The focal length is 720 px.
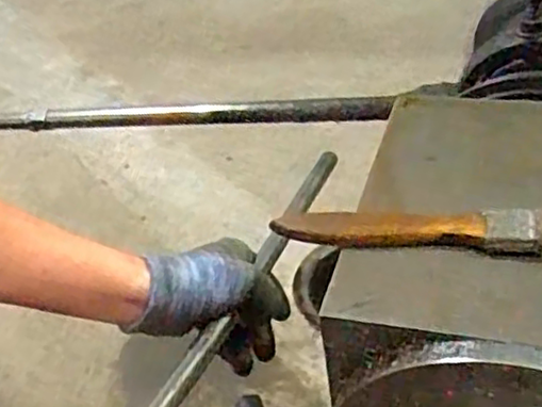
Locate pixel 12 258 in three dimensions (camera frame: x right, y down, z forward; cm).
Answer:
(-15.6, 3.4, 44.3)

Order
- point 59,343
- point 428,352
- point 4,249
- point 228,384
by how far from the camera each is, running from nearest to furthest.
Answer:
point 428,352 → point 4,249 → point 228,384 → point 59,343

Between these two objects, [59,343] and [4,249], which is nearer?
[4,249]

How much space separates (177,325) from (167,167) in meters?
1.81

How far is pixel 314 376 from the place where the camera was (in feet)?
5.05

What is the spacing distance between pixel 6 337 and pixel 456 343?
5.442 feet

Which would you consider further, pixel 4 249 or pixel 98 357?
pixel 98 357

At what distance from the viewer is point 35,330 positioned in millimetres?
1732

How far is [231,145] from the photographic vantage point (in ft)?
7.23

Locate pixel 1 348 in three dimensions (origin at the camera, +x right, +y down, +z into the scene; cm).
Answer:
(-62.9, 34.2, 171.5)

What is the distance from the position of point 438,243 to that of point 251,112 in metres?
0.32

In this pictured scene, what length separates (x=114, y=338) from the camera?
1.67 metres

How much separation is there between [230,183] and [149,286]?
1.75 metres

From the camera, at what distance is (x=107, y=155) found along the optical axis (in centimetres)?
234.1

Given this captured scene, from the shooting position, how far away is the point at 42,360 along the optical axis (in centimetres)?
166.7

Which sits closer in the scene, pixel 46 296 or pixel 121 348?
pixel 46 296

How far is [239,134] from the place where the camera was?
2.17m

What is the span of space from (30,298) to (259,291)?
150 mm

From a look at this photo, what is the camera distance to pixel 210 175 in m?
2.22

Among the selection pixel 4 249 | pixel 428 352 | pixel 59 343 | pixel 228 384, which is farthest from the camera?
pixel 59 343

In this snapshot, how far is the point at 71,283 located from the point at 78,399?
1.20m

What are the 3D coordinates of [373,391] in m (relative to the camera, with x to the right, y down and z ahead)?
(0.042, 0.077, 0.291)

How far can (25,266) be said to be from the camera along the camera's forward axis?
17.56 inches
